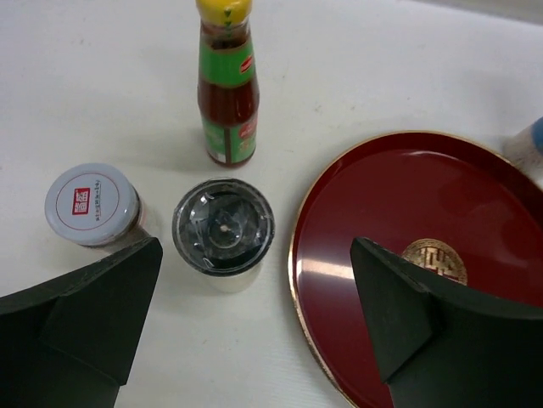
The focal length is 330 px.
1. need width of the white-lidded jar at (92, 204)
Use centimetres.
6.1 cm
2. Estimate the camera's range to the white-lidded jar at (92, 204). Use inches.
9.4 in
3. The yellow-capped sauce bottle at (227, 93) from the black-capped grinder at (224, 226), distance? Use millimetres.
106 mm
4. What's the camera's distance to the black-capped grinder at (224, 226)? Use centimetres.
20.2 cm
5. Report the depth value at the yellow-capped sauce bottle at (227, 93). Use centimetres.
24.7 cm
